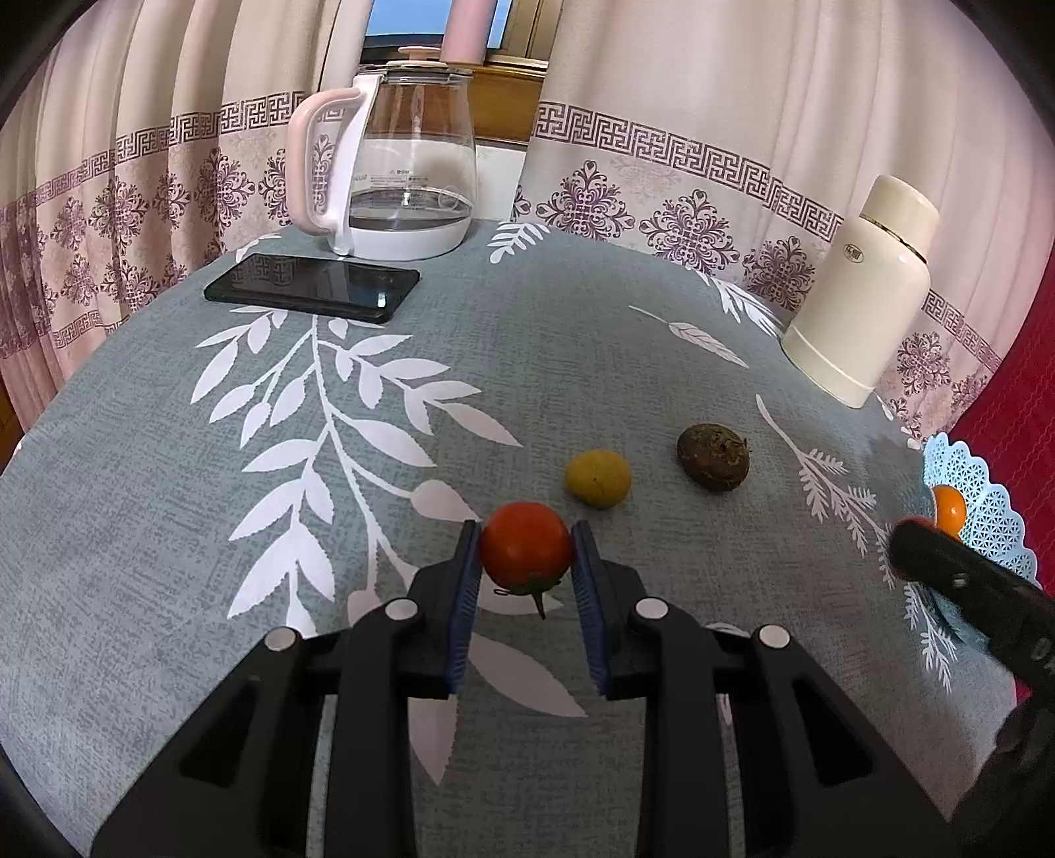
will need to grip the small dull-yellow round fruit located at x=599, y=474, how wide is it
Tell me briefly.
It measures about 29 mm.
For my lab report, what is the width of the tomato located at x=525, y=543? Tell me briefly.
Roughly 27 mm.
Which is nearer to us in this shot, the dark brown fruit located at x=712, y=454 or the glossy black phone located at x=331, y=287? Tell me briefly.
The dark brown fruit sits closer.
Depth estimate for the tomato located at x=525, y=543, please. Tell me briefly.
It's 110 mm away.
